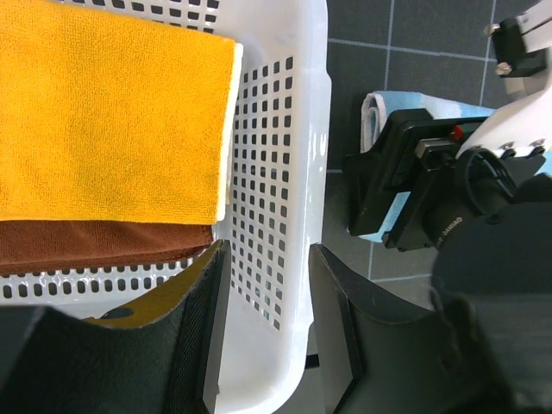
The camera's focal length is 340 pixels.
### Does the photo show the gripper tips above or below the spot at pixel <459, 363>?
above

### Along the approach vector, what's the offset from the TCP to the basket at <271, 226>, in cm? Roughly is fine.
about 4cm

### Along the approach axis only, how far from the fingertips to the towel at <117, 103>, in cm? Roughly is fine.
about 10cm

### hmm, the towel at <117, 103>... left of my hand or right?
left

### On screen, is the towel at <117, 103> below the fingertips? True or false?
false

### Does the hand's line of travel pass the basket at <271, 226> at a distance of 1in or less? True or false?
false

